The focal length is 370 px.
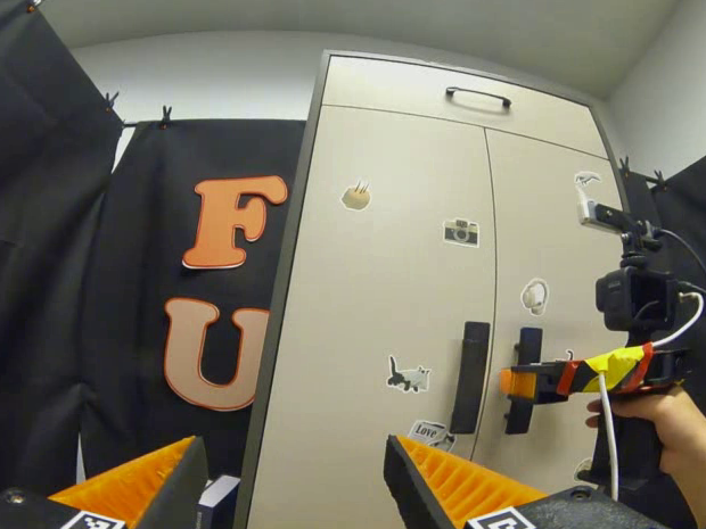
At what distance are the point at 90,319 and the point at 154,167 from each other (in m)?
0.562

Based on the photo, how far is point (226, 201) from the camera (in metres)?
0.946

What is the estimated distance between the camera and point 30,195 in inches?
21.90

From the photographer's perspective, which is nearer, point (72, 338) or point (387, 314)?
point (387, 314)

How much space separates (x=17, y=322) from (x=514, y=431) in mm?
928

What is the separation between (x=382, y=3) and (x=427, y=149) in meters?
1.962

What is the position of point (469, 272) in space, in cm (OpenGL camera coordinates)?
(14.9, -1.1, -44.7)

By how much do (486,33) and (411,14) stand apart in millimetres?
489

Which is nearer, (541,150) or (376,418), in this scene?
(376,418)

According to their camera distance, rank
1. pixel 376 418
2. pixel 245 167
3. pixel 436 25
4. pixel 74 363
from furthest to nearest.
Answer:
pixel 436 25 → pixel 245 167 → pixel 74 363 → pixel 376 418

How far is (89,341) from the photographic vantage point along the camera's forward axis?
2.478ft

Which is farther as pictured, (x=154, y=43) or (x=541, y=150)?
(x=154, y=43)

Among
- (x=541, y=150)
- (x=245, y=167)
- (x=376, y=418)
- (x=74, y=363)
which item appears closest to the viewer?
(x=376, y=418)

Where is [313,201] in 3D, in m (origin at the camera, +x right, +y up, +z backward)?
(-0.049, 0.092, -0.460)

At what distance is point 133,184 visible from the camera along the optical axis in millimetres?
930

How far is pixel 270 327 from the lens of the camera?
1.333 ft

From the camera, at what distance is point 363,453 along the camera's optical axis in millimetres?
375

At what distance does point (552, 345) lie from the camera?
1.388 ft

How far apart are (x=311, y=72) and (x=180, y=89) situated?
0.788m

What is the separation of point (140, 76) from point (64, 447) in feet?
7.709

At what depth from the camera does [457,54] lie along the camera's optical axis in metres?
1.999

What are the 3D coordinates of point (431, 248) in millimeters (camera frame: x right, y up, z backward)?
(99, 22, -454)

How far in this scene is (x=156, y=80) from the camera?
5.778 feet
